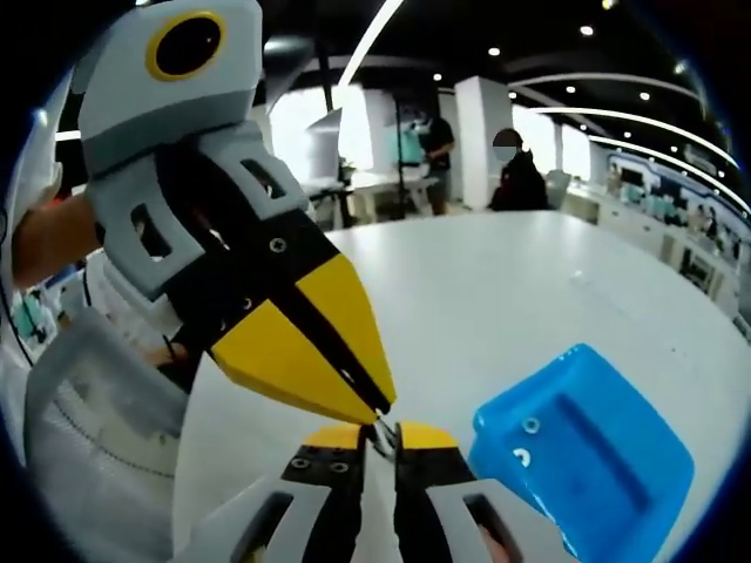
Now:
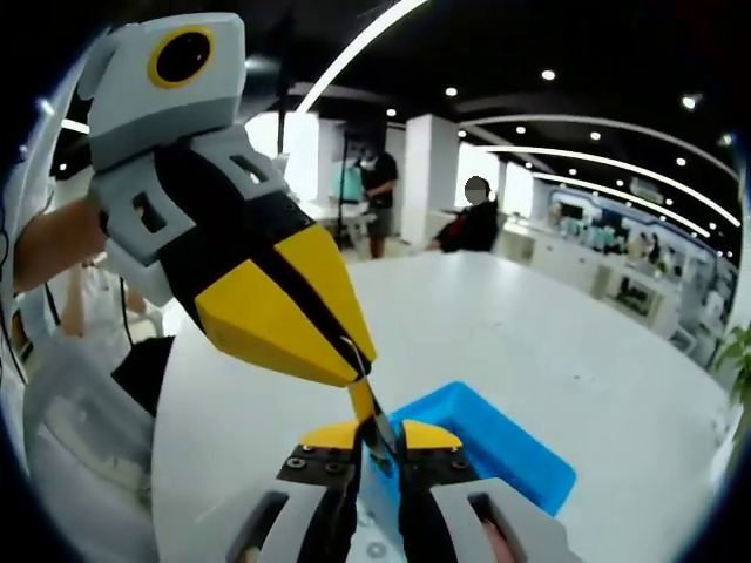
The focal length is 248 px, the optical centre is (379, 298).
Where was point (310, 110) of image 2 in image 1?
[352, 82]
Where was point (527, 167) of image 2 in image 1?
[582, 129]
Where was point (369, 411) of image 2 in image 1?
moved
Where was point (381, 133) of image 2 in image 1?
[433, 95]
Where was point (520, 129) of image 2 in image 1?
[570, 89]
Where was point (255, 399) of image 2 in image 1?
hidden
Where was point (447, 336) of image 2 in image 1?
[542, 293]
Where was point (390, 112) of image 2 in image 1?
[436, 76]
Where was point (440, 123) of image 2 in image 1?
[489, 85]
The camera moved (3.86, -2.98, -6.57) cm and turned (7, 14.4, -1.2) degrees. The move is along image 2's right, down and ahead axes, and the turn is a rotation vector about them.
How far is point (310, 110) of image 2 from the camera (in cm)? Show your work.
Same point in image 1: (352, 82)
Lens distortion: too large to triangulate
Estimated depth ≈ 280.6 cm
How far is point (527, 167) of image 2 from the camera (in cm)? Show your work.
Same point in image 1: (582, 129)
Lens distortion: too large to triangulate
Estimated depth ≈ 413.2 cm
